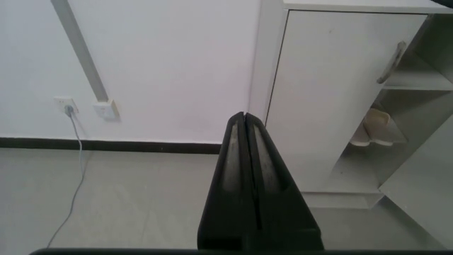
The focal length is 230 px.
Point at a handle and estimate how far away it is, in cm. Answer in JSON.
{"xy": [391, 62], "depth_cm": 46.8}
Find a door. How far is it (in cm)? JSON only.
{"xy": [332, 92], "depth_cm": 52.4}
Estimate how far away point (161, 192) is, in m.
1.002
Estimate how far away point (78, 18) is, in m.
0.701
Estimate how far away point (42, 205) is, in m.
0.958
